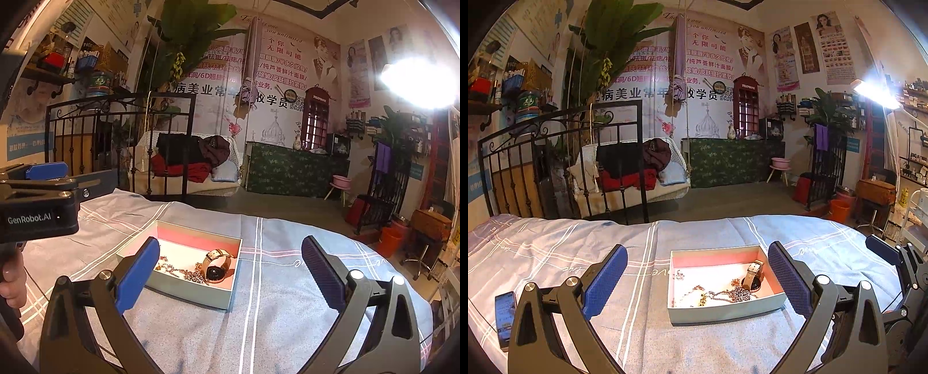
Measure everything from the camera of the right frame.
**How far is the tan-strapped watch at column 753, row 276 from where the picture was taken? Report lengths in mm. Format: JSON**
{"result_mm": 285}

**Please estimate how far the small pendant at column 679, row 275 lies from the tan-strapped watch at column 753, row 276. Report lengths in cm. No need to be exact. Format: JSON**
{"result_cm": 15}

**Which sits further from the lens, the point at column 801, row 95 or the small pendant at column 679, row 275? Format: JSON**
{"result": "point at column 801, row 95"}

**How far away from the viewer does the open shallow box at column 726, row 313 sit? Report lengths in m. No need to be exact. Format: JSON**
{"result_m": 0.23}

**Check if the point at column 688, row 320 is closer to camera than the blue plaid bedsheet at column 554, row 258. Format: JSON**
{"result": true}

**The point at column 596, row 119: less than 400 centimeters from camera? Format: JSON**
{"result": true}

